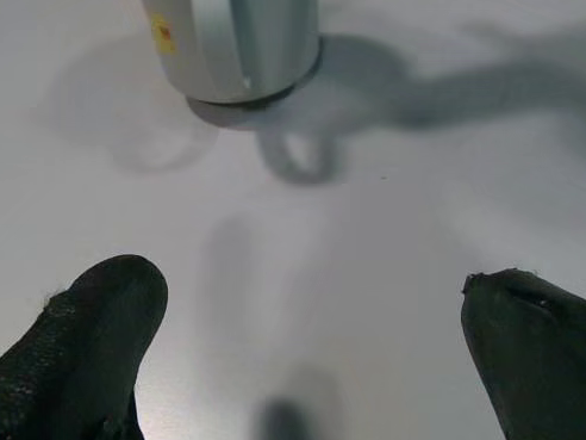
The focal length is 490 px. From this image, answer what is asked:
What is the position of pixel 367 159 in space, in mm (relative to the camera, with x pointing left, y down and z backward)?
(-30, -25, -204)

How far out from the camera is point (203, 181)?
203 mm

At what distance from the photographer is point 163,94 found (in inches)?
9.24

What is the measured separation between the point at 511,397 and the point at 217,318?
0.339 feet

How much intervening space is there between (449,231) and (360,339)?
54 millimetres

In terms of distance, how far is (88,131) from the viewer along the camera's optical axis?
224 mm

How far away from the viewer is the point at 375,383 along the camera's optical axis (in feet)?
0.49

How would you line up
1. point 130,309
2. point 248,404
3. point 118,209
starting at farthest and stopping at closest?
point 118,209 → point 248,404 → point 130,309

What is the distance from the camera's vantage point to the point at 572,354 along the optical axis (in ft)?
0.23

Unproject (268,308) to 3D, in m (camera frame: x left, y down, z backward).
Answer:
(0.009, 0.031, -0.167)

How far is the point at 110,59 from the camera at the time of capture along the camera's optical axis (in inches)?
9.96

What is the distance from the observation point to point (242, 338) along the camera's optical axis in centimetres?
16.1

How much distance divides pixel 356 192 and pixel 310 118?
0.05 m

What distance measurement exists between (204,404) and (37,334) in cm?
9.3

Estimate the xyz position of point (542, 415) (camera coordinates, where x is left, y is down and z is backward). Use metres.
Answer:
(-0.039, 0.031, -0.077)

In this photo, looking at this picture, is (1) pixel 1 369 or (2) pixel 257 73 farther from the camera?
(2) pixel 257 73

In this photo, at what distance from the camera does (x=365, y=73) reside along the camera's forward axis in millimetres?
233

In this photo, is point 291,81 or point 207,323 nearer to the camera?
point 207,323

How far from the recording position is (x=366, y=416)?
0.14m

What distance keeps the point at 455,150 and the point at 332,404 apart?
4.51 inches

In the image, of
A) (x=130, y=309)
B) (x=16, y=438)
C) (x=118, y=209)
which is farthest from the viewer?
(x=118, y=209)

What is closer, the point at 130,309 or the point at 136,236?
the point at 130,309

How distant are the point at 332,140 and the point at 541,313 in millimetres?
144
